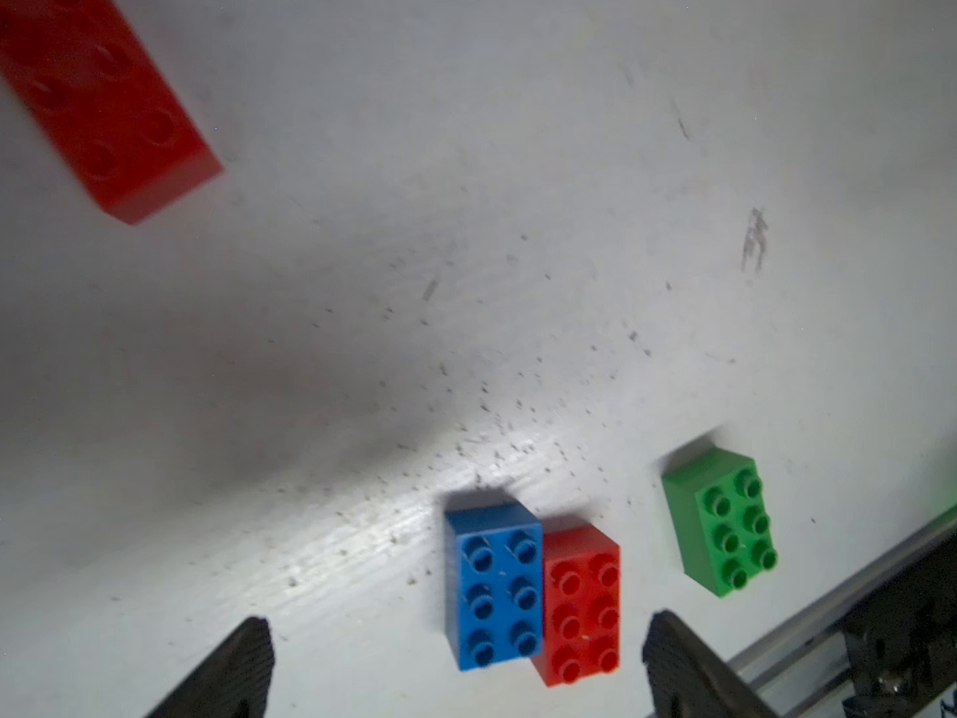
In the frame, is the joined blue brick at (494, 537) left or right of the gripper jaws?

right

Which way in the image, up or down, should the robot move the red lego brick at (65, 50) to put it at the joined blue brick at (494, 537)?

down

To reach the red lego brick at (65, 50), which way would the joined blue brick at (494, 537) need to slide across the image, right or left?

left

